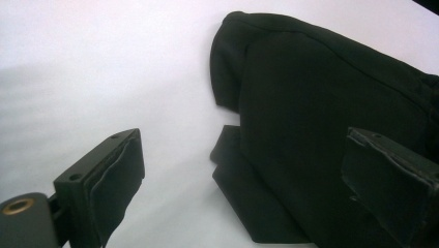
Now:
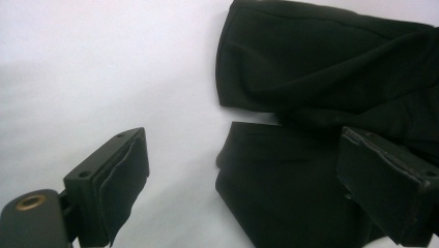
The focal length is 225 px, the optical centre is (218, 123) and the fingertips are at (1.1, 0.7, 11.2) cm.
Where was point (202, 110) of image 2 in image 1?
[200, 109]
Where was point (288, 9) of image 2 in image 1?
[269, 22]
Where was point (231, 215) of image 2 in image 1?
[231, 210]
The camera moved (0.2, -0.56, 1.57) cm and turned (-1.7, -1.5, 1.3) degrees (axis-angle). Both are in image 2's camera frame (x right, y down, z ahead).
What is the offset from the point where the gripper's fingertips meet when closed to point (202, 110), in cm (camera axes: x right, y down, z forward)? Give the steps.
Same point in image 1: (200, 109)
Lens distortion: small
With the camera's turn undone = (200, 109) rotated by (1.7, 1.5, -1.3) degrees = (205, 103)
Shift in y = 103 − 110 = -7 px, too small to triangulate
Depth ≈ 17.0 cm
Right of the camera = (x − centre x) × depth / focal length = (202 − 218) × 17.0 / 225 = -1.2 cm
Down from the camera = (y − centre y) × depth / focal length = (110 − 123) × 17.0 / 225 = -1.0 cm
Offset = (right, down, depth) − fingertips = (-1.2, -1.0, 17.0) − (1.1, 0.7, 11.2) = (-2.3, -1.7, 5.8) cm
Between the fingers? no
